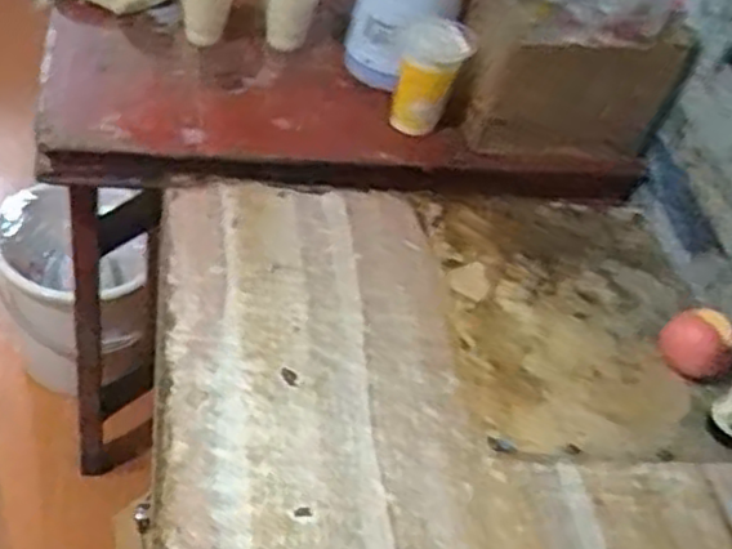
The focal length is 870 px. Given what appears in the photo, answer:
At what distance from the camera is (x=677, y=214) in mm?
1067

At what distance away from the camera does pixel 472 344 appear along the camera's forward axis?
0.913 m

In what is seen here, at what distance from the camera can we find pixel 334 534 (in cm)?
72.2

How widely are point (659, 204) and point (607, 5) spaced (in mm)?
236

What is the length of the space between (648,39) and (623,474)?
1.755ft

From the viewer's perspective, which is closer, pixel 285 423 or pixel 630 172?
pixel 285 423

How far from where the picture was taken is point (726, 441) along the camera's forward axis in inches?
34.54

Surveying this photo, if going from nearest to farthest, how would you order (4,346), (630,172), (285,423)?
(285,423), (630,172), (4,346)

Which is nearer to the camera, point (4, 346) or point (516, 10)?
point (516, 10)

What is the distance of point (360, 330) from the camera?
2.990 ft

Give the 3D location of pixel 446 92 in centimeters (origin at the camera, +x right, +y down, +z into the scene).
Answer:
(8.3, -20.5, 107.7)

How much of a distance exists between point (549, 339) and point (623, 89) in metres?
0.350

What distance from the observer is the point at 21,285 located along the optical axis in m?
1.426

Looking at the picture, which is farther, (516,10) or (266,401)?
(516,10)

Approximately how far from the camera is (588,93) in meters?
1.127

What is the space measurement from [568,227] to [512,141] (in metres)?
0.125

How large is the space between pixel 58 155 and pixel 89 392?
406mm

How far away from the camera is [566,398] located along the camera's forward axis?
893 mm

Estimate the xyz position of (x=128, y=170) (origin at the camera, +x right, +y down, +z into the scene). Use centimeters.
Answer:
(-33.6, -14.6, 121.2)

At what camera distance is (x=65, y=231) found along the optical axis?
1.460m

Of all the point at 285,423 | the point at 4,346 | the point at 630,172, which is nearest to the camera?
the point at 285,423

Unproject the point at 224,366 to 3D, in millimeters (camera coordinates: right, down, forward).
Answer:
(-136, 88, 825)

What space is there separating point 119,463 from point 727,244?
1002 mm
